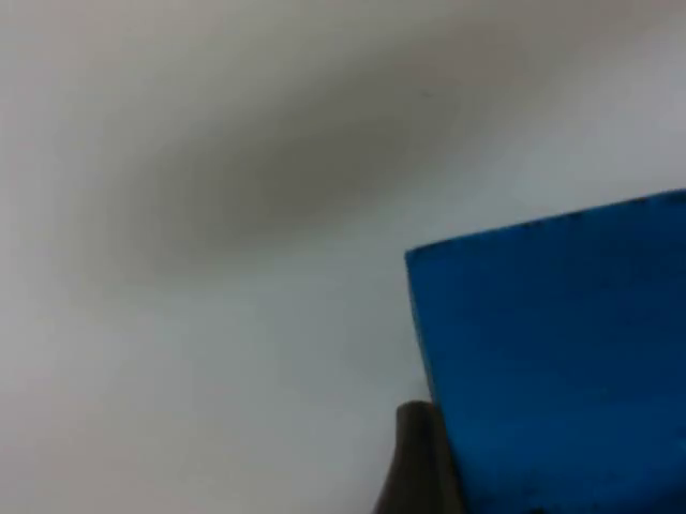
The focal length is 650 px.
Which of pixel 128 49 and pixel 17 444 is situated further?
pixel 128 49

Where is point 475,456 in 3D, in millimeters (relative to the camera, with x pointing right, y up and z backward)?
(19, -26, -95)

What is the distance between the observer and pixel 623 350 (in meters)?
0.100

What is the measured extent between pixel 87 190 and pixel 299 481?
9.1 centimetres

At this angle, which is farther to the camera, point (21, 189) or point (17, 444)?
point (21, 189)

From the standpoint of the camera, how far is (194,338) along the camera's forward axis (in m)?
0.156

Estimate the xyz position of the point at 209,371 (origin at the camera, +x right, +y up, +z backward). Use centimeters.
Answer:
(-3.1, -2.2, -15.3)

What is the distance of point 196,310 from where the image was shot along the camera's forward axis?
6.22 inches

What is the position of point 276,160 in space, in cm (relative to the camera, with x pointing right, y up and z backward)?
(-1.7, 3.0, -16.9)

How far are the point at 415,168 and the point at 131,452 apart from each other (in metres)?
0.096

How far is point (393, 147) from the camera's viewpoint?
168 millimetres

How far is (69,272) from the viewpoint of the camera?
0.163m

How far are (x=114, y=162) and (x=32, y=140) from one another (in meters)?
0.024

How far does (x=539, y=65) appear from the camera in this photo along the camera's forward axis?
17.1 cm

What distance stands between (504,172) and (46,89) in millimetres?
125

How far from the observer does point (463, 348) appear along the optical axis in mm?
102

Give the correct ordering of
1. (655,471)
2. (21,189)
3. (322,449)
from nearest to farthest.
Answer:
(655,471)
(322,449)
(21,189)

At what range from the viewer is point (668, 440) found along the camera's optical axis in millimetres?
94

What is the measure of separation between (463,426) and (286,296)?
0.234 feet

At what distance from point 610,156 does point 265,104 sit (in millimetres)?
89

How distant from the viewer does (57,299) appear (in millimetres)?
161

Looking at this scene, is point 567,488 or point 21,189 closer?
point 567,488

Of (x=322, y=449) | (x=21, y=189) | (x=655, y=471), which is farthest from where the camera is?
(x=21, y=189)
